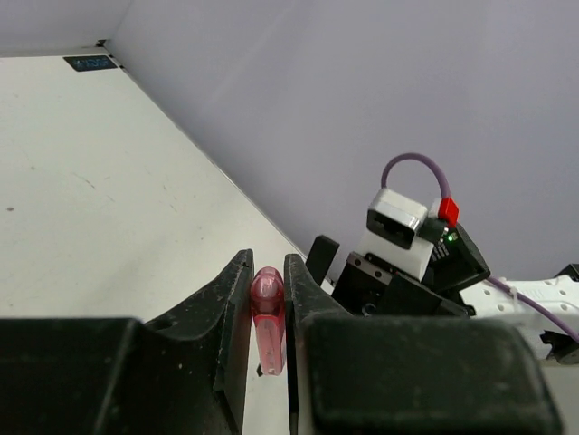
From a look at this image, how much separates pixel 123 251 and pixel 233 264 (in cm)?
40.6

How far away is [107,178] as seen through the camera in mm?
531

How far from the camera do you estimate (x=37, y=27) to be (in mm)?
575

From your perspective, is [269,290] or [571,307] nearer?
[269,290]

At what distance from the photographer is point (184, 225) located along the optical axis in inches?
23.13

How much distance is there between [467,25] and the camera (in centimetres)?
55.8

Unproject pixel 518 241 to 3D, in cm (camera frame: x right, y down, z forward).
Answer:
(46.3, 4.0, 69.0)

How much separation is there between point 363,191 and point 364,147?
0.310 ft

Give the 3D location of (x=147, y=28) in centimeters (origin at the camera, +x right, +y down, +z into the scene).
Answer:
(-28.0, -39.6, 72.5)

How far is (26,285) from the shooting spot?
373 millimetres

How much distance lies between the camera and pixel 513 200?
2.156ft

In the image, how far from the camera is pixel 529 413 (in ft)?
0.095

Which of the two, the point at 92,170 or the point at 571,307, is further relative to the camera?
the point at 92,170

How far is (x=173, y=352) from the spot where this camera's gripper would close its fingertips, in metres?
0.105

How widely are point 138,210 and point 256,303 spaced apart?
0.467 metres

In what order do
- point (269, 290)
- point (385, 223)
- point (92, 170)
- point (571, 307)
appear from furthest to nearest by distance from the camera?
point (92, 170), point (571, 307), point (385, 223), point (269, 290)

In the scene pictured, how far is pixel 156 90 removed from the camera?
77.8 centimetres

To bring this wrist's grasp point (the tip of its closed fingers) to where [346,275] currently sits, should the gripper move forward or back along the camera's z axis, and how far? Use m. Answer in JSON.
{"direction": "forward", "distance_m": 0.165}

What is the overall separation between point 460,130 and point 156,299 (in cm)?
57.9

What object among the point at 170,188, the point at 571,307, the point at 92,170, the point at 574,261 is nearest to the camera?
the point at 571,307

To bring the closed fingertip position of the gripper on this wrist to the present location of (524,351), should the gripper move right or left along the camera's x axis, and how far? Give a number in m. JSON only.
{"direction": "right", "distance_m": 0.028}

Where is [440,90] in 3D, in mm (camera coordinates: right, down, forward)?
(274, -227, 614)

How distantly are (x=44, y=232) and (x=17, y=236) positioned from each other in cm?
2.9

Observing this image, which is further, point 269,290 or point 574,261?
point 574,261

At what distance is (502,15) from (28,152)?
0.711 metres

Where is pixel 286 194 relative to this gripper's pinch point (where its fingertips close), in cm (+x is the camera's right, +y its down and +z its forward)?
(1.3, -7.6, 64.9)

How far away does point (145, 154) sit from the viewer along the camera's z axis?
2.030ft
